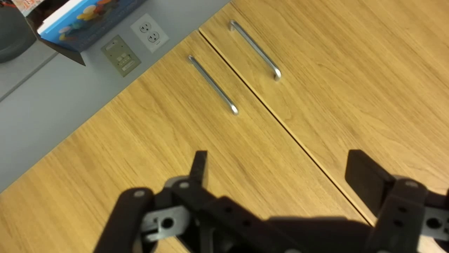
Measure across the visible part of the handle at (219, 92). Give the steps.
Actual size ≈ 11.4 cm
Opposite edges: (189, 55), (237, 114)
Apparent size = √((237 - 189)² + (114 - 55)²) = 76 px
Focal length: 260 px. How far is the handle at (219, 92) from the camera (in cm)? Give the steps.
Distance = focal length · actual size / apparent size = 260 · 11.4 / 76 = 39.0 cm
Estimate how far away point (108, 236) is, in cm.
8.6
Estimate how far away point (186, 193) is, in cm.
10.9
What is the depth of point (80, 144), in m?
0.385
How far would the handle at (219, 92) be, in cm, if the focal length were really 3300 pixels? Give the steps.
Distance = focal length · actual size / apparent size = 3300 · 11.4 / 76 = 495.0 cm
